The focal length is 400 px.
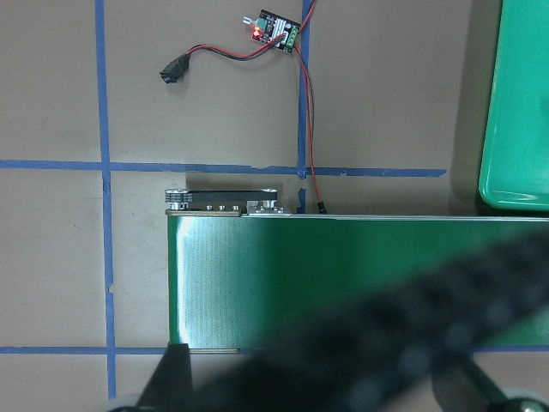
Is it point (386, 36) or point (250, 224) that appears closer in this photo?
point (250, 224)

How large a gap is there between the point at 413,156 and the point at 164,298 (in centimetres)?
36.5

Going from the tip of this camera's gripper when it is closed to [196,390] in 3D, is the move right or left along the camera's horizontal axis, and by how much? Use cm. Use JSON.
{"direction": "left", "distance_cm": 6.2}

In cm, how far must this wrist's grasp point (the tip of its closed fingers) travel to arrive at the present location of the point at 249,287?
28.1

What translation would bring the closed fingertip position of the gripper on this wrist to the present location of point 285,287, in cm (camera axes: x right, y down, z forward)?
(-0.3, 3.1, 27.8)

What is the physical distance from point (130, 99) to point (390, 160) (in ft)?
1.07

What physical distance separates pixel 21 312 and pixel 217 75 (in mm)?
386

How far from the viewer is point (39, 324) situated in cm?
50.7

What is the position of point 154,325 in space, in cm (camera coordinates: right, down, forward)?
(-15.8, 15.3, 51.5)

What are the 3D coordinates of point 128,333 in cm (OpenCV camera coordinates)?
(-19.2, 16.3, 51.4)

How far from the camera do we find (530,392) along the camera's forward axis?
0.55 m

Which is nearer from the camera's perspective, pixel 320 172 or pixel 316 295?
pixel 316 295

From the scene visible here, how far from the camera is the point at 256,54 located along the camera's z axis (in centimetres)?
47.5

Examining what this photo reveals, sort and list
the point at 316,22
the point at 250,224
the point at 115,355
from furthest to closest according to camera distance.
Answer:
the point at 115,355, the point at 316,22, the point at 250,224

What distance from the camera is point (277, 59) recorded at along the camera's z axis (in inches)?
18.83

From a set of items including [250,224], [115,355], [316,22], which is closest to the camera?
[250,224]

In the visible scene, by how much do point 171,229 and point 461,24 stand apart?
0.42 m

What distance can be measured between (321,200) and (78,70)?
33.0cm

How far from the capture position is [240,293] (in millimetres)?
437

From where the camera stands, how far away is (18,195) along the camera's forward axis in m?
0.48

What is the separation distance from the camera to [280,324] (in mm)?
443

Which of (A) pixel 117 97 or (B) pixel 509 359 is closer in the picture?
(A) pixel 117 97

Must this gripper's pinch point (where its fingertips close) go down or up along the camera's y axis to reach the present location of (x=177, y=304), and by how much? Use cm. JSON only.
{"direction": "down", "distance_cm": 4.8}

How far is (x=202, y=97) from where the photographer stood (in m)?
0.48

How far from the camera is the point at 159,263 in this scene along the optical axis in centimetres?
50.4

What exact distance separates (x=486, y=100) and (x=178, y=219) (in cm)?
40.1

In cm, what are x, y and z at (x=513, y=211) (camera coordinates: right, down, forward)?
(30.0, 0.5, 50.4)
